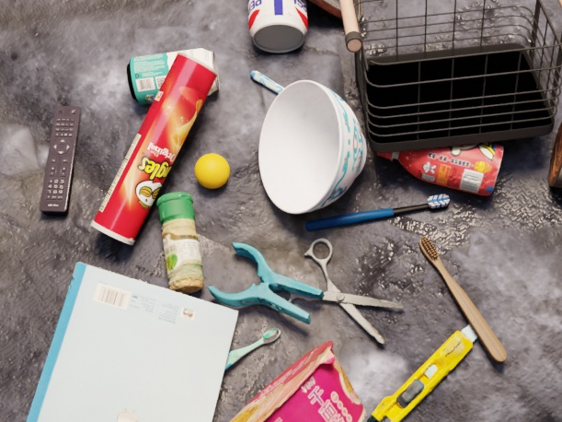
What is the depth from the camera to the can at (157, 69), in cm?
99.4
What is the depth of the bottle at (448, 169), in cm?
95.8
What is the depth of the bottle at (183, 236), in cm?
94.7
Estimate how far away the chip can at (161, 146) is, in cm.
94.4
